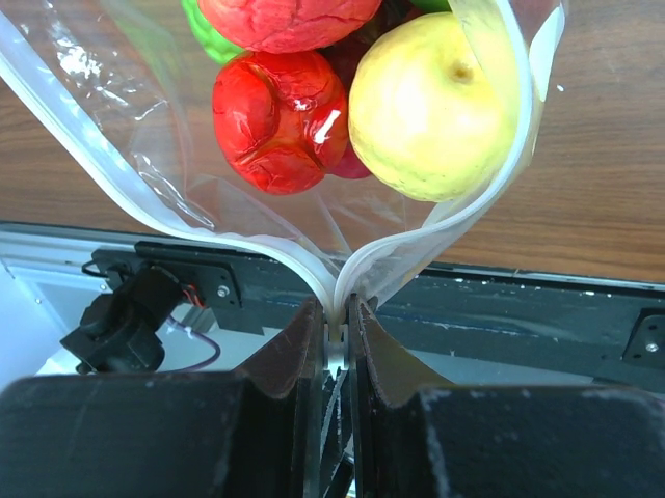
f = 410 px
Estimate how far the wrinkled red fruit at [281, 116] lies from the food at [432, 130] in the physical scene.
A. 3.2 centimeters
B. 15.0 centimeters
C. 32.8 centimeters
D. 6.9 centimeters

D

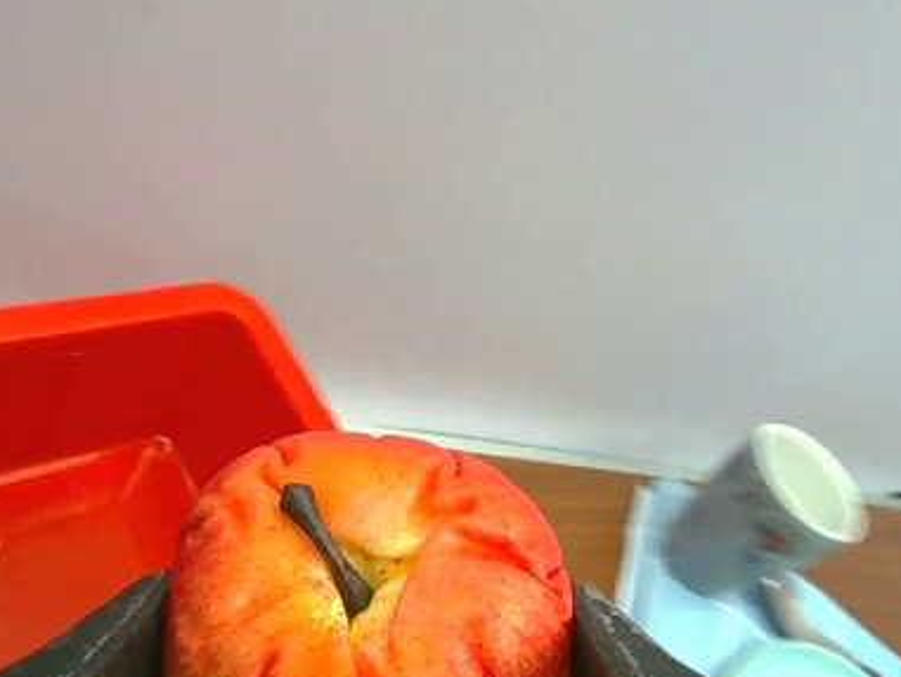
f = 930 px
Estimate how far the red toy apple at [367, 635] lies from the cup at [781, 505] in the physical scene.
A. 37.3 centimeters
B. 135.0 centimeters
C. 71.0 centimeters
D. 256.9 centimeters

A

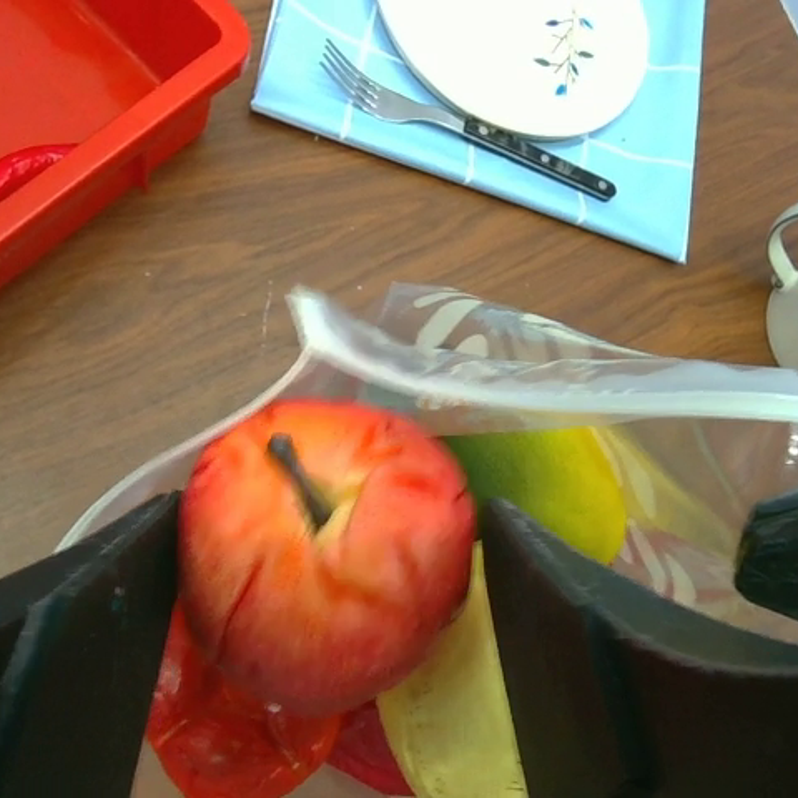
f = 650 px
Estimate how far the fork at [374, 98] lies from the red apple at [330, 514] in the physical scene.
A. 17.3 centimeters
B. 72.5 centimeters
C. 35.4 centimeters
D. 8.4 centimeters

C

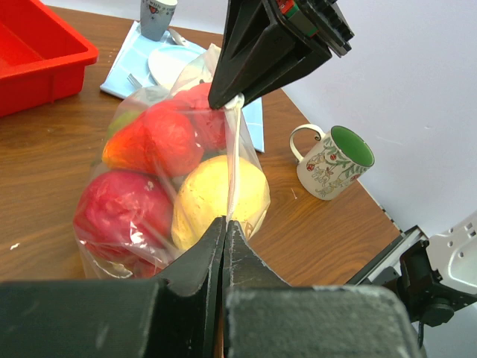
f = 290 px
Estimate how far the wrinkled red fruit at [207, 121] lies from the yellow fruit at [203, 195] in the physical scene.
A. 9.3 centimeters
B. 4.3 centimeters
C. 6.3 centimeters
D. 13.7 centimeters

C

